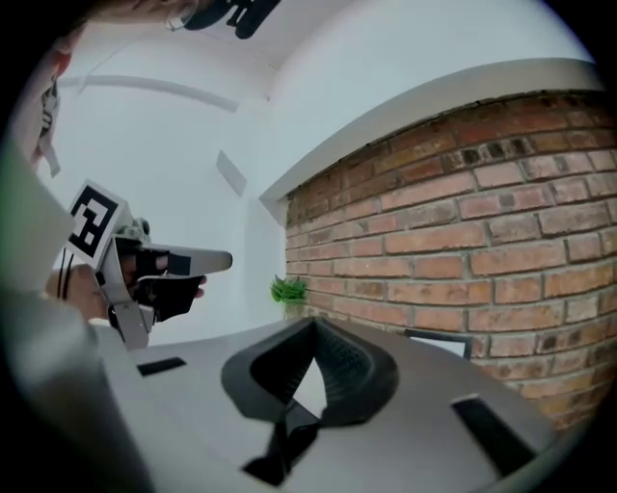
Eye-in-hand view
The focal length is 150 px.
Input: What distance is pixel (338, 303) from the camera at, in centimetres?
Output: 44.6 centimetres from the camera.
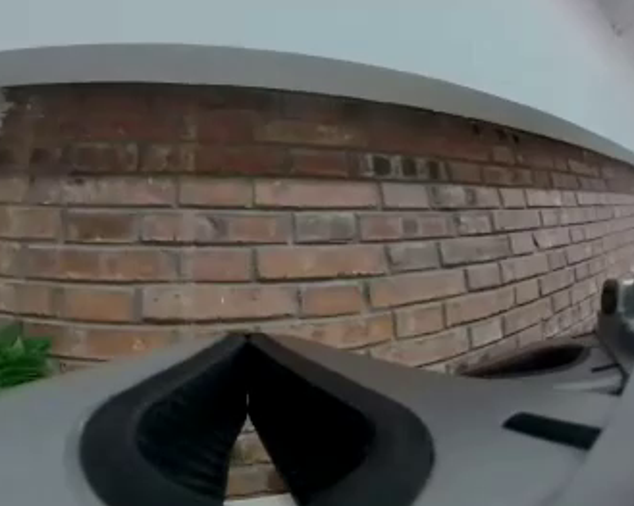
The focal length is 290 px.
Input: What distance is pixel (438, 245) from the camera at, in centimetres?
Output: 58.8 centimetres from the camera.
